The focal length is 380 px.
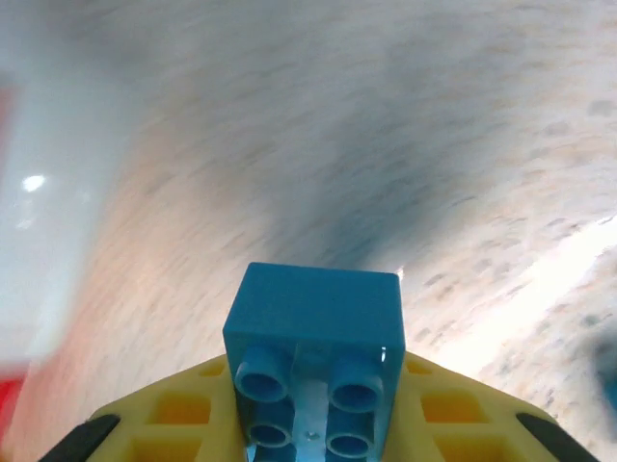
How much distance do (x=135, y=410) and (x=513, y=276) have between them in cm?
10.2

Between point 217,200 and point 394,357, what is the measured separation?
3.48 inches

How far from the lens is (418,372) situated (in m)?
0.080

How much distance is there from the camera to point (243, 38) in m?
0.108

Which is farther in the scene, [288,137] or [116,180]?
[116,180]

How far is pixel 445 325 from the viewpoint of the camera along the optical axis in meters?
0.122

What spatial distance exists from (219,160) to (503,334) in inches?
4.22

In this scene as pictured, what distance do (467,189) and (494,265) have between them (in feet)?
0.081

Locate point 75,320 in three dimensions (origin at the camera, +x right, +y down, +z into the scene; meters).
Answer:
(-0.113, 0.041, 0.181)

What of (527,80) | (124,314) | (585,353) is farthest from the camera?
(124,314)

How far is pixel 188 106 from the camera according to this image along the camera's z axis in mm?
121

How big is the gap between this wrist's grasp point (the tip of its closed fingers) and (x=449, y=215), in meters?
0.058

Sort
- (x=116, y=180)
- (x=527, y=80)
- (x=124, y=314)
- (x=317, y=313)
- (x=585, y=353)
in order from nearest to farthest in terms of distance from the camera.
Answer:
(x=317, y=313), (x=527, y=80), (x=585, y=353), (x=116, y=180), (x=124, y=314)

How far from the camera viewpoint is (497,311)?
0.378 feet

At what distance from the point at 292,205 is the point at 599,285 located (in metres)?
0.091

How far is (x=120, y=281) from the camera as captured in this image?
0.161 m

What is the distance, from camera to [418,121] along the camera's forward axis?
102 mm

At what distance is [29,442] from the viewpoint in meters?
0.244

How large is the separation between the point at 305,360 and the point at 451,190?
67 mm

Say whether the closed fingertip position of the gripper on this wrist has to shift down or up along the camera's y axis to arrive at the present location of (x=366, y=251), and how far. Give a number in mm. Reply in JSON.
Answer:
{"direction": "up", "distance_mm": 29}

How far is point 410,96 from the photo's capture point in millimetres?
101

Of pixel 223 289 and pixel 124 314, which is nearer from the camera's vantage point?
pixel 223 289

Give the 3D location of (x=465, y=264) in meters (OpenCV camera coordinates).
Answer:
(0.047, 0.009, 0.113)

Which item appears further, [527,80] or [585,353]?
[585,353]

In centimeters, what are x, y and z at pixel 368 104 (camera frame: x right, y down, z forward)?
(1.6, -3.6, 10.5)

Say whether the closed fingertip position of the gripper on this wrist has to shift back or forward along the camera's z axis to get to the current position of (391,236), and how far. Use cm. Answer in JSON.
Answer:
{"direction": "forward", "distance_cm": 2.4}

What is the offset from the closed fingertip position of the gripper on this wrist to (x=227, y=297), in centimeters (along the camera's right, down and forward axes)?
(-3.4, -1.0, 5.4)
